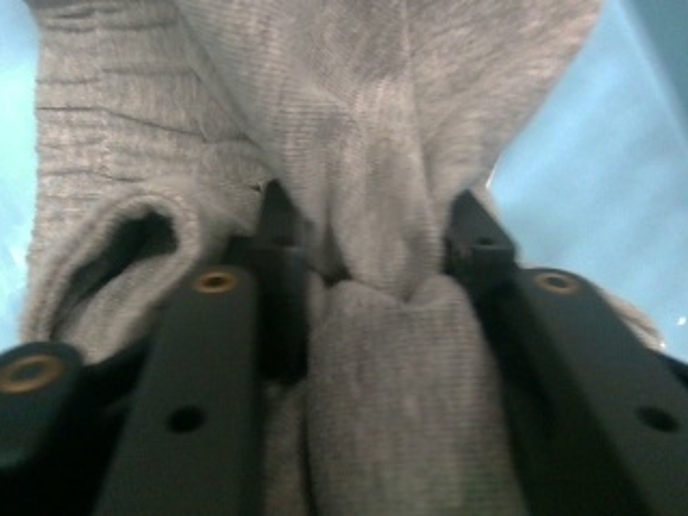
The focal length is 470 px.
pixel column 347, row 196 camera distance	10 centimeters
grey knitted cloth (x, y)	column 379, row 323
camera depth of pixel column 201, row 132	10 centimeters
